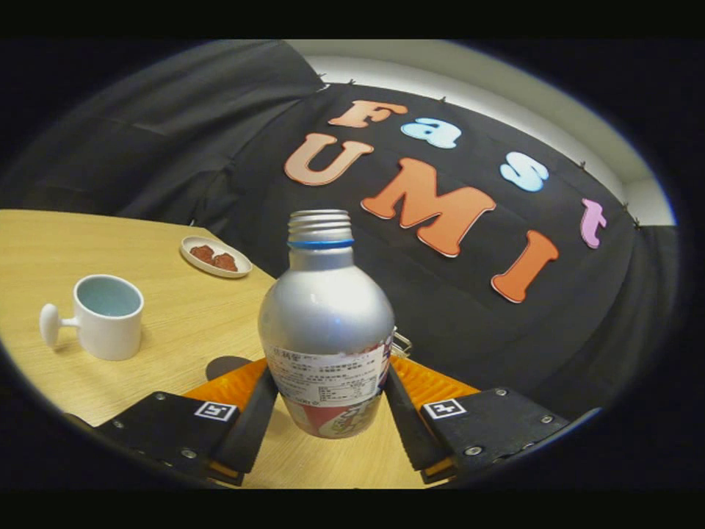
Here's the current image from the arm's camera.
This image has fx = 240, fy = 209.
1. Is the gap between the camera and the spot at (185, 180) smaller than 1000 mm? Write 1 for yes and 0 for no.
1
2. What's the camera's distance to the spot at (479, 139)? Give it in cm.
About 69.3 cm
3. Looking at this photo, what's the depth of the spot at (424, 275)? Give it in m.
About 0.754 m
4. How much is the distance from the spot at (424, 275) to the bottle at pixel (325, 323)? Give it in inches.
About 27.8 in
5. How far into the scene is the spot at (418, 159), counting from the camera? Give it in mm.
About 751 mm
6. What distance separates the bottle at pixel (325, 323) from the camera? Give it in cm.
About 9.1 cm
